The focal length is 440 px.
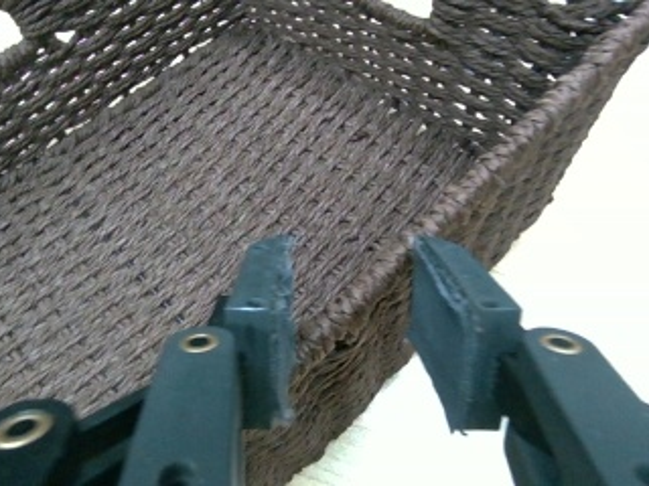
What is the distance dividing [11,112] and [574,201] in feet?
1.071

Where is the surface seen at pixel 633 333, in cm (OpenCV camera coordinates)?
(14.8, 4.3, 21.3)

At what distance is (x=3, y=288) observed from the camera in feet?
0.750

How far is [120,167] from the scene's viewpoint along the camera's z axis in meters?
0.263

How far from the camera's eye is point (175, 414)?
5.6cm

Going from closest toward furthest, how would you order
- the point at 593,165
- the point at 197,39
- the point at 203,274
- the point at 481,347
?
the point at 481,347, the point at 203,274, the point at 593,165, the point at 197,39

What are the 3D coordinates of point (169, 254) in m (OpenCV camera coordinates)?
(-0.083, 0.006, 0.232)

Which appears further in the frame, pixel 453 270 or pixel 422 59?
pixel 422 59

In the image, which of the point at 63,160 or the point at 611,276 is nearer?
the point at 611,276

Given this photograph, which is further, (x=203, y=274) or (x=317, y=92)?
(x=317, y=92)

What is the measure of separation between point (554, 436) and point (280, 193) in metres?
0.206

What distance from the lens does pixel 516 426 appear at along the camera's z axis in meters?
0.067

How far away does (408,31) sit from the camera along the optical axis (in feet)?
0.803

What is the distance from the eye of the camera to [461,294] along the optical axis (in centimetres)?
7.8

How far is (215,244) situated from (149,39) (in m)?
0.159

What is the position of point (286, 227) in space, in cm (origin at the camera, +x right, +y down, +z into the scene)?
(-2.0, -0.8, 23.5)

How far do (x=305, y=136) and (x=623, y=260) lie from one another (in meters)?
0.187

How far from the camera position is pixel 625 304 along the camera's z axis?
0.220 metres

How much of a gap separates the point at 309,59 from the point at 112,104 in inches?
5.31

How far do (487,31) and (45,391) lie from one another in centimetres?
27.6

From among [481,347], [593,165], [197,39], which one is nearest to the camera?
[481,347]

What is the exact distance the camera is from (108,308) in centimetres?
22.0

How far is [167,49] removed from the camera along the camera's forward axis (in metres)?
0.299
